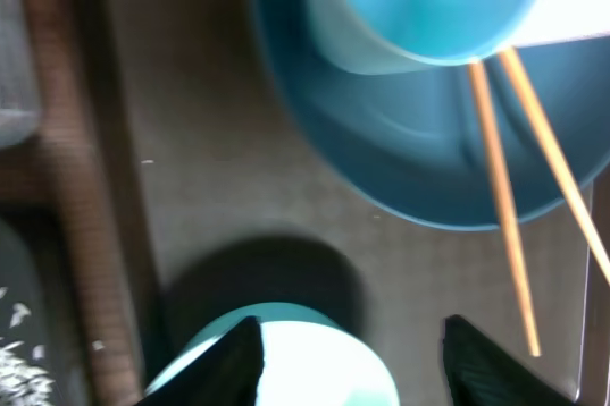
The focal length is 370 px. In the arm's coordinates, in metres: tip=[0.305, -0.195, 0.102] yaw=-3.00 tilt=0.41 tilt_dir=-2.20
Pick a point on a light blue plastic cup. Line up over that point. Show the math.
Light blue plastic cup: pixel (377, 35)
Where the gripper would land: (288, 236)
Error right in the picture ≈ 0.014 m
Error up in the picture ≈ 0.079 m
Picture right, in the arm's axes = (cos(yaw), sin(yaw)) = (cos(-3.00), sin(-3.00)) = (-0.990, -0.141)
Picture up, in the arm's axes = (-sin(yaw), cos(yaw)) = (0.141, -0.990)
Move = error right × picture right + error up × picture up = 0.014 × (-0.990, -0.141) + 0.079 × (0.141, -0.990) = (-0.003, -0.080) m
Goal = tip + move = (0.305, -0.195) + (-0.003, -0.080) = (0.302, -0.275) m
Distance to move = √((-0.003)² + (-0.080)²) = 0.080 m
Already lined up (within 0.02 m)? 0.080 ≥ 0.02, so no
